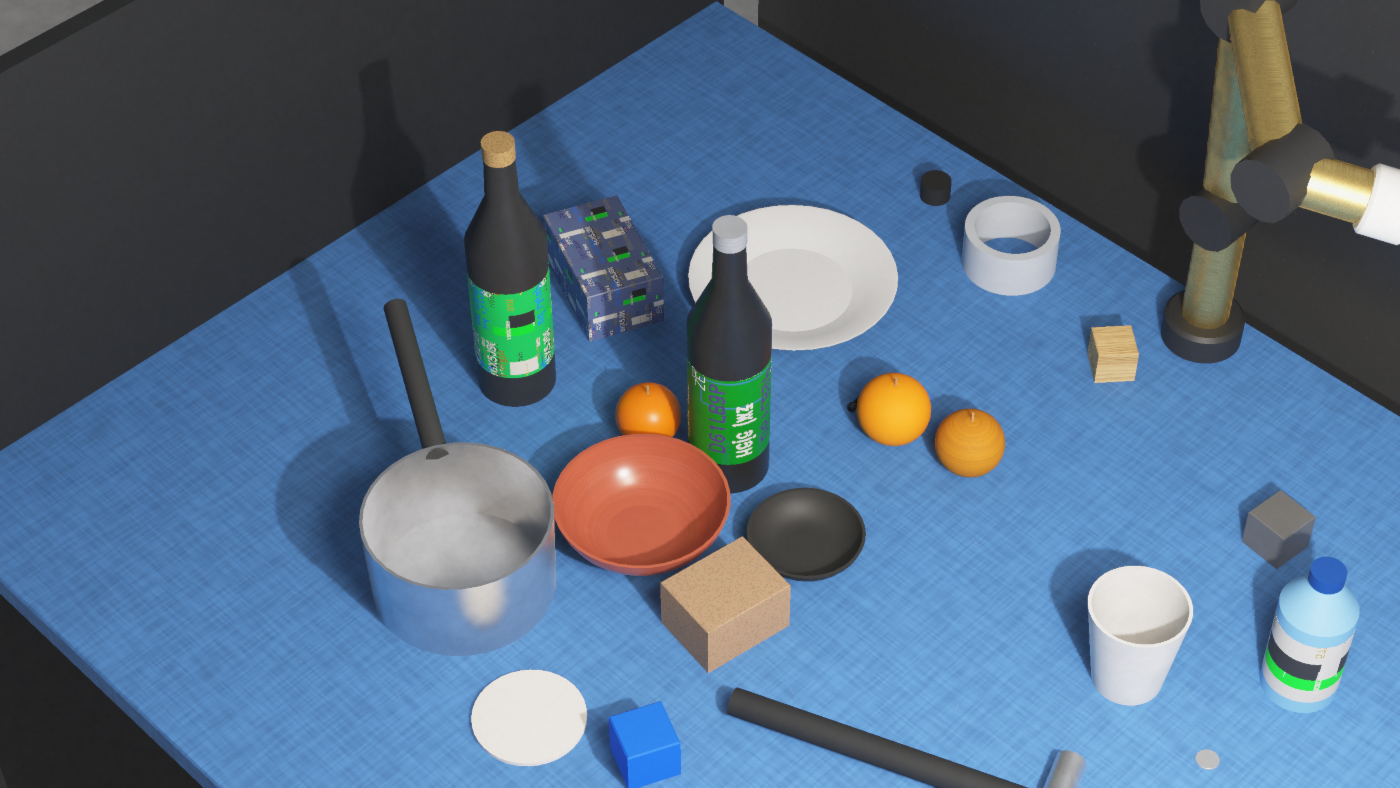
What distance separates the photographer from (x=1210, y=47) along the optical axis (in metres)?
2.466

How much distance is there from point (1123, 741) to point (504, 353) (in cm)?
67.5

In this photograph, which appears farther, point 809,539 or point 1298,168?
point 809,539

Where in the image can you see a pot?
[455,531]

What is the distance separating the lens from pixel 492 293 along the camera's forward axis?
2.322 m

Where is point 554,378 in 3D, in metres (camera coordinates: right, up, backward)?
(-0.140, 0.015, -2.443)

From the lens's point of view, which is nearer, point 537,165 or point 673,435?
point 673,435

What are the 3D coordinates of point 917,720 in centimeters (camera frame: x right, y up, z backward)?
(18.7, -28.0, -217.3)

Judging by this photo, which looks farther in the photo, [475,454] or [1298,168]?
[475,454]

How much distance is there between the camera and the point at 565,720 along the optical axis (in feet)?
7.118

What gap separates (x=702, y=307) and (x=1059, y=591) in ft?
1.349

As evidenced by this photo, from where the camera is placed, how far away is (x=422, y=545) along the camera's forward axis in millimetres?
2305

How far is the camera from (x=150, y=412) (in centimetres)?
242.6

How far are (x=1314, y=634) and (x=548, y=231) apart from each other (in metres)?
0.864

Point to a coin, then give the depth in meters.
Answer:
[1207, 759], 2.141 meters

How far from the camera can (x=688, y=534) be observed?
2311mm

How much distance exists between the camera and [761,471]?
2352 mm

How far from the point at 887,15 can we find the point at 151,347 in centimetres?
89.3

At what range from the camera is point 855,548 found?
228.6 cm
